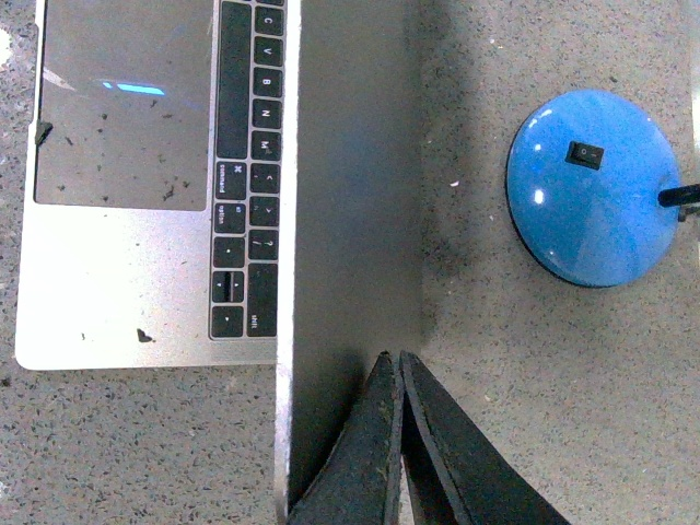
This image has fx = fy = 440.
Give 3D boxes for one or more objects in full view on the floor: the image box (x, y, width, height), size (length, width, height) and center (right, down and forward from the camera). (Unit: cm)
- blue round disc: [506, 90, 174, 197]; [13.2, 12.3, 3.0]; [16.7, -5.2, 29.5] cm

